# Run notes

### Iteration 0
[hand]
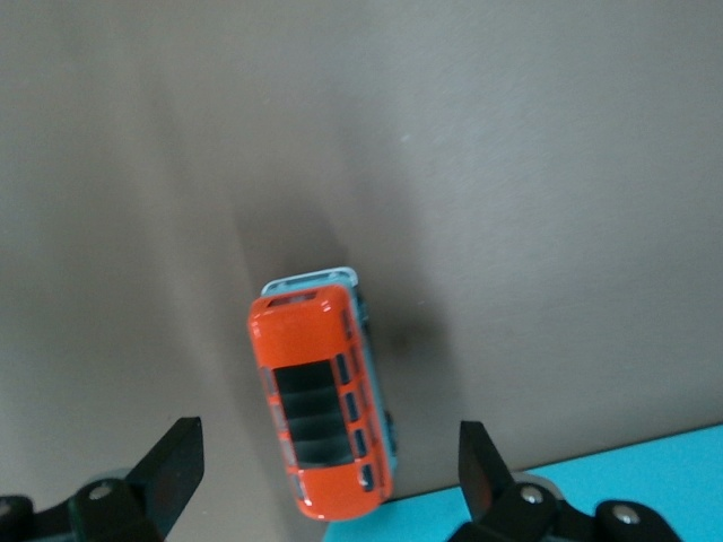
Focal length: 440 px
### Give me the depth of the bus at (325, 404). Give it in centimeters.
19.2 cm.

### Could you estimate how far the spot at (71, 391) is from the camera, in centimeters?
27.0 cm.

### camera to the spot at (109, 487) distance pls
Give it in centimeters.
10.8 cm.


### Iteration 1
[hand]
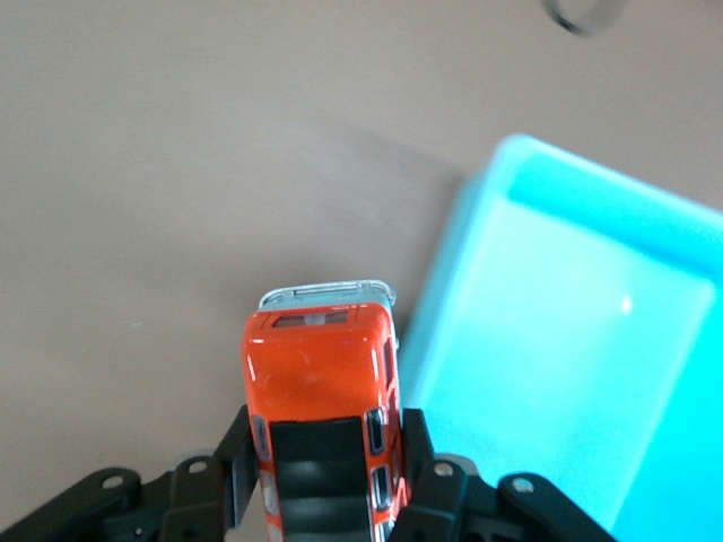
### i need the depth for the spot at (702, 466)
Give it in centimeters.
30.0 cm.

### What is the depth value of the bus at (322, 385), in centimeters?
12.6 cm.

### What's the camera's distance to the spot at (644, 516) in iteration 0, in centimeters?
9.5 cm.

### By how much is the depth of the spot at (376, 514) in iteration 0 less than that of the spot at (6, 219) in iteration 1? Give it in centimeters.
5.7 cm.

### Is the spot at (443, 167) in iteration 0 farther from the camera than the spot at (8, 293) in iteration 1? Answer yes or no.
No.

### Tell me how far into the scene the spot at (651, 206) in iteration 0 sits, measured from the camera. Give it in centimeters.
22.2 cm.

